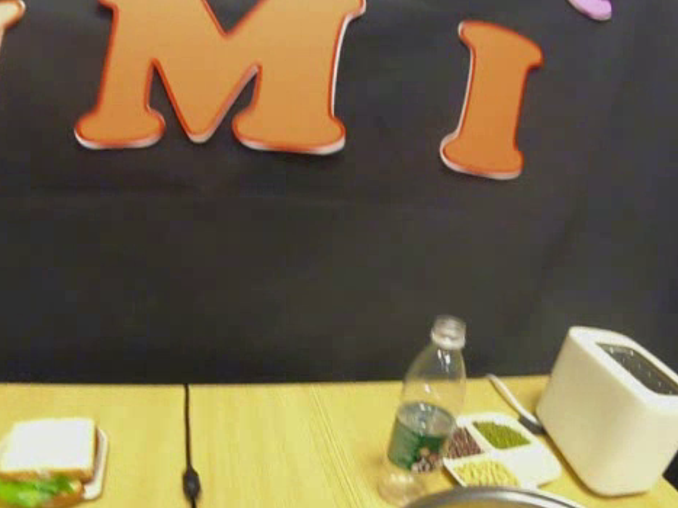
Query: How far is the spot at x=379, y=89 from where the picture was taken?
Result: The camera is 55.5 centimetres from the spot at x=379, y=89.
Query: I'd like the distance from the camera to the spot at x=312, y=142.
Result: The depth is 54.9 centimetres.
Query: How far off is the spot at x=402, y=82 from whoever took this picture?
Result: It's 56.0 centimetres away.
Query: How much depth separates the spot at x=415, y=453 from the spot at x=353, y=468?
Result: It's 8.0 centimetres farther away.
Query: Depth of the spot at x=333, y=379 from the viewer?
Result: The spot at x=333, y=379 sits about 66.7 centimetres away.
